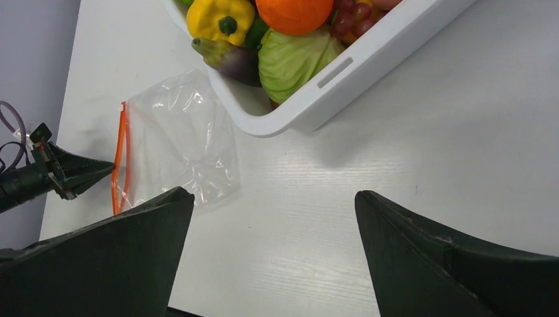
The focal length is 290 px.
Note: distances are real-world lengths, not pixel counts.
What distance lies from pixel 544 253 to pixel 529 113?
0.148 meters

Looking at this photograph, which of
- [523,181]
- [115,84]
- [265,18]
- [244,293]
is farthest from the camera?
[115,84]

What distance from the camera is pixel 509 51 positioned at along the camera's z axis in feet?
1.057

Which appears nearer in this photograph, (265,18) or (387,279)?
(387,279)

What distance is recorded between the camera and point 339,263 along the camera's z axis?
1.217 feet

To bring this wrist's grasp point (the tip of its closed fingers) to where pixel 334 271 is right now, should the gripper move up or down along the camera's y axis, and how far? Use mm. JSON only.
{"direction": "down", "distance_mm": 131}

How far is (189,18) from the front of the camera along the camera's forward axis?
32.3cm

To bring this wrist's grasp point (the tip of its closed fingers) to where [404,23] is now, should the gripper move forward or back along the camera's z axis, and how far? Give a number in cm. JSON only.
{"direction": "forward", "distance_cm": 8.7}

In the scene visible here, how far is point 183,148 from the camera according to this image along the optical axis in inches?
20.34

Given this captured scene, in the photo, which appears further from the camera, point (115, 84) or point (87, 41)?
point (87, 41)

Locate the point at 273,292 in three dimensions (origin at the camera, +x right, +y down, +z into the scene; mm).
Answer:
(-5, 193, 404)

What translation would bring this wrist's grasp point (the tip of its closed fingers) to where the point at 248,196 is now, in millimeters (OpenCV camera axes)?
(-43, 43, 295)

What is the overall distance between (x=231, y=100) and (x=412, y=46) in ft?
0.739

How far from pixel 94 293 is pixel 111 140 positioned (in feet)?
2.056

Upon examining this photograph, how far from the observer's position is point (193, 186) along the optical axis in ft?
1.622

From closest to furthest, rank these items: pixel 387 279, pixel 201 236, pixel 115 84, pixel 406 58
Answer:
1. pixel 387 279
2. pixel 406 58
3. pixel 201 236
4. pixel 115 84

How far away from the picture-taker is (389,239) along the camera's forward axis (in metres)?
0.104

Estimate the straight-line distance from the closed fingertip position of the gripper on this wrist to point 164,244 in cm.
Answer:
5.8

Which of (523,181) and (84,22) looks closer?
(523,181)

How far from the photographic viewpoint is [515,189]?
30.4 centimetres

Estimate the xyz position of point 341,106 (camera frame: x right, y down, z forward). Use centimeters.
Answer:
(8.5, -6.7, 37.6)

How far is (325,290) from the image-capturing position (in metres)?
0.373

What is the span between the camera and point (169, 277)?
118 mm

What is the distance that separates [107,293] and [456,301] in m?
0.088

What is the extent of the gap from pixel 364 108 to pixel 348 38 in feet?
0.404

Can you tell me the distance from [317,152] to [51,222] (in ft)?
2.179

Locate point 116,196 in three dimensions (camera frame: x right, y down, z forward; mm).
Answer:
(-328, 80, 576)
